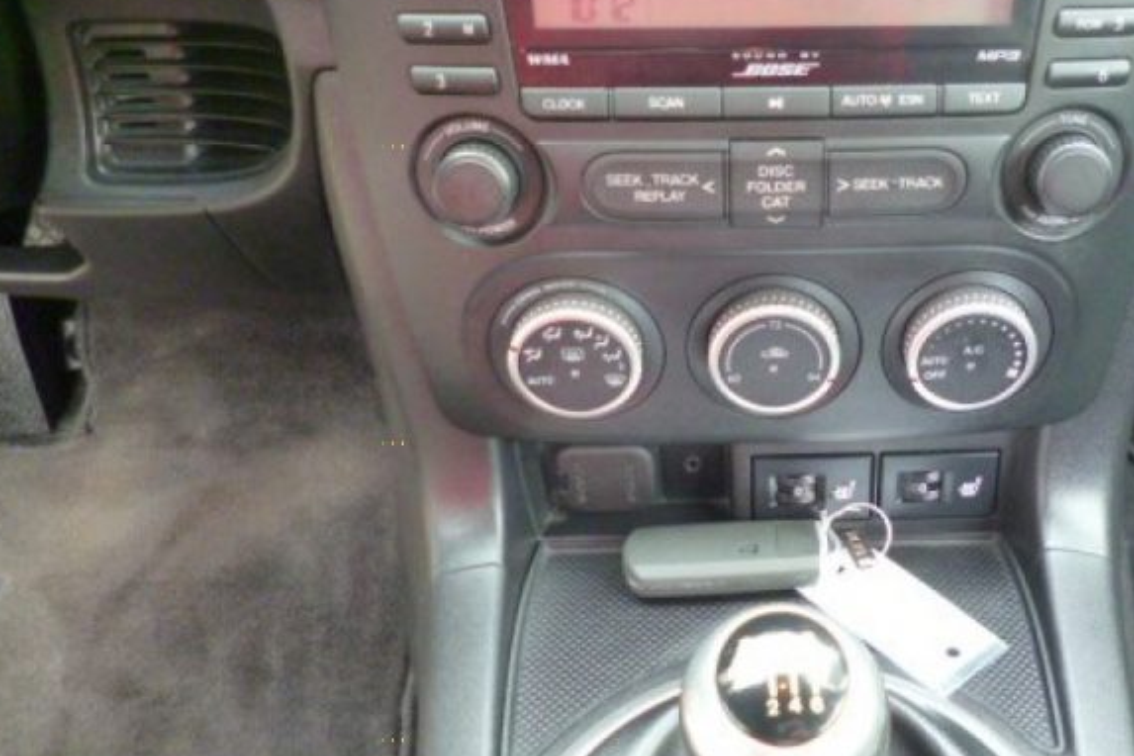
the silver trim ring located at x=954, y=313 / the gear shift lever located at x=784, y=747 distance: 19.0 cm
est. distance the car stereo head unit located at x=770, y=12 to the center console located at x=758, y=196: 6.1 cm
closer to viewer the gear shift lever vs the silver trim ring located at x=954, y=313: The gear shift lever
